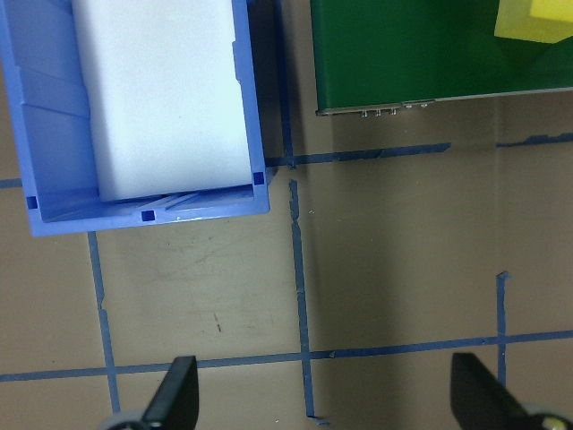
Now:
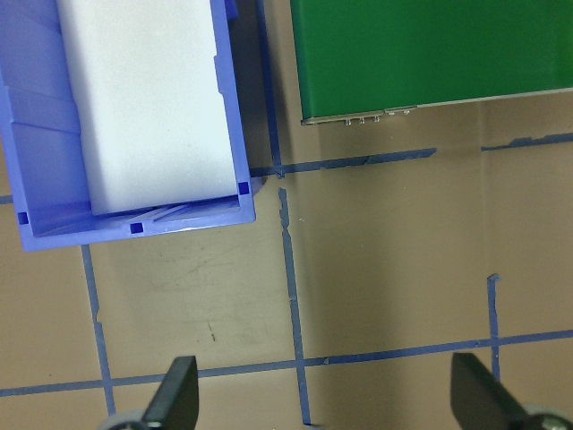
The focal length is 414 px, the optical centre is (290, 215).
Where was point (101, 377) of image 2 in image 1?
[105, 365]
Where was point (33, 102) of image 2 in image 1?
[44, 84]
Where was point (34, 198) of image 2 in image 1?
[43, 182]
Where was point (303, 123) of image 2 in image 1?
[318, 113]
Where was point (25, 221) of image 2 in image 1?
[34, 206]
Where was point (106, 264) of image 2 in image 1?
[113, 252]
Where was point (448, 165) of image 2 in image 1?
[462, 161]
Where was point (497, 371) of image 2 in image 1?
[503, 369]
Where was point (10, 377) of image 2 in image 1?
[13, 362]
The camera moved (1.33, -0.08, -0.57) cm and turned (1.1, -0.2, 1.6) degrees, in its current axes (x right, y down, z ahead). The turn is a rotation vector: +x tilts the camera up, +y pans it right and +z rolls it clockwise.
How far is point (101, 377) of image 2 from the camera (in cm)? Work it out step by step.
In image 1: (105, 365)
Lens distortion: small
Without the rotation = (105, 365) rotated by (-1.1, 0.2, -1.6) degrees = (110, 379)
Disparity in x = 110 - 101 = 9 px, too small to triangulate
Depth ~ 51.1 cm
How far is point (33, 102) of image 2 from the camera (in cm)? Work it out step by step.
In image 1: (44, 84)
Lens distortion: small
Without the rotation = (44, 84) rotated by (-1.1, 0.2, -1.6) degrees = (44, 100)
Disparity in x = 44 - 33 = 11 px
Pixels from centre = 44 - 290 = -246 px
Depth = (focal length * move right - pixels from centre * move ahead) / disparity = (414 * 1.33 - (-246) * (-0.57)) / 11 = (550.62 - 140.22) / 11 = 410.4 / 11 = 37.3 cm
